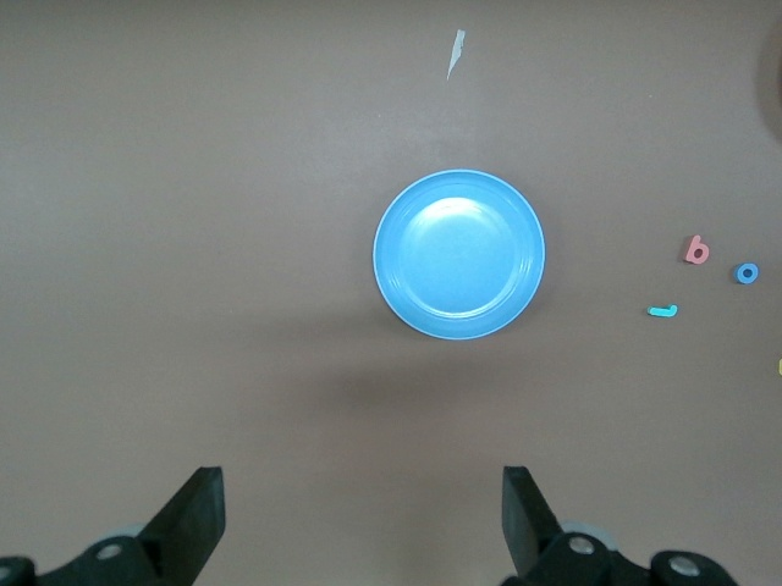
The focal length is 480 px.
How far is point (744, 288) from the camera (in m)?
0.572
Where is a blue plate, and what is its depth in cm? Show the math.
Location: (460, 247)
Edges: (374, 254), (544, 254)
Apparent span = 544 − 374 = 170 px
Real span ≈ 19.6 cm
Depth = focal length × real span / apparent span = 480 × 19.6 / 170 = 55.3 cm
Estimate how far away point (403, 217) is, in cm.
55.3
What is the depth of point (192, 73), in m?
0.542
